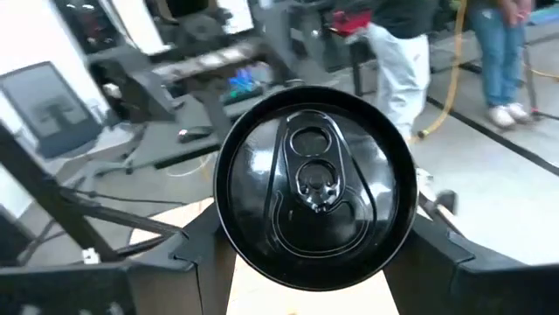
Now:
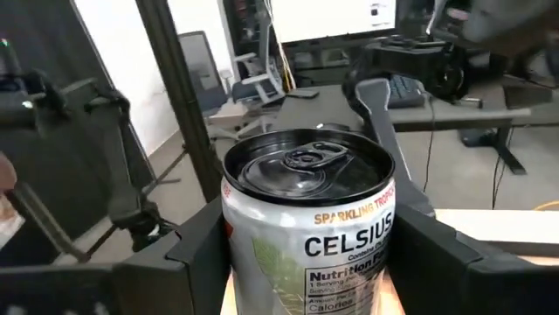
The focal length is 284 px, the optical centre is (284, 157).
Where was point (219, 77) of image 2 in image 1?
[86, 107]
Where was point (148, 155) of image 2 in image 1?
[18, 216]
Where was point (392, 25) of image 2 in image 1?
[252, 26]
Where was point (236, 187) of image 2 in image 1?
moved
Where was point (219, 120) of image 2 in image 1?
[102, 152]
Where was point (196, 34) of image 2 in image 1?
[40, 66]
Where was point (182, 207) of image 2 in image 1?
[78, 258]
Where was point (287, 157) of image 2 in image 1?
moved
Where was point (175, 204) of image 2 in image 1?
[69, 257]
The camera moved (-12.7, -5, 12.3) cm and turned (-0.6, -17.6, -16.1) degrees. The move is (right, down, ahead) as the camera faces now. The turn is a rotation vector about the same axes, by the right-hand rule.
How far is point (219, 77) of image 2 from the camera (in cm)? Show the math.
In image 1: (86, 107)
Lens distortion: small
With the camera's turn undone = (86, 107) rotated by (0.6, 17.6, 16.1) degrees = (212, 76)
Disparity in x = 212 - 219 = -7 px, too small to triangulate
Depth: about 308.5 cm
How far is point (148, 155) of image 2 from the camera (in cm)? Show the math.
In image 1: (18, 216)
Lens distortion: small
With the camera's turn undone = (18, 216) rotated by (0.6, 17.6, 16.1) degrees = (144, 151)
Disparity in x = 144 - 148 = -4 px, too small to triangulate
Depth: about 304.7 cm
